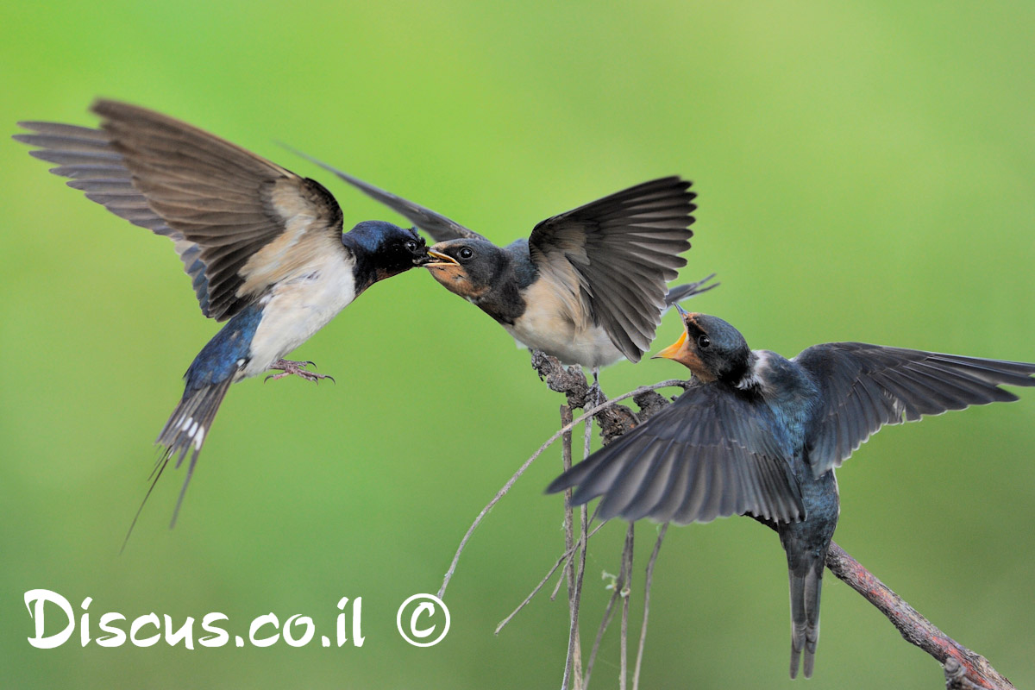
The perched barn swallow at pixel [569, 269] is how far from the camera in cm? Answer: The depth is 57.8 cm.
